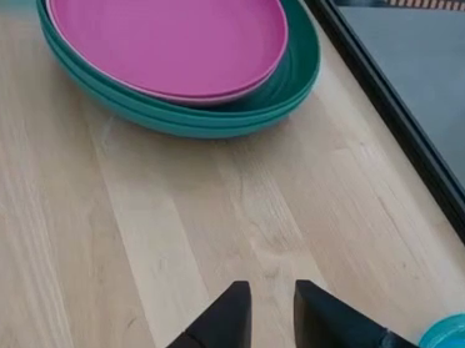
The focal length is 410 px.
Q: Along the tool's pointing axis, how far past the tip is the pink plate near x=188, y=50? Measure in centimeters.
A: 30.1cm in the pointing direction.
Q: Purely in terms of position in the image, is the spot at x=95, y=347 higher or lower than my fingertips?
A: In the image, the spot at x=95, y=347 appears lower than the fingertips.
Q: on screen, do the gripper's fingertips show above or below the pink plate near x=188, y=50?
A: The gripper's fingertips appear below the pink plate near x=188, y=50 in the picture.
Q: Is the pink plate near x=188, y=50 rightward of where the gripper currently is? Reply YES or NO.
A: NO
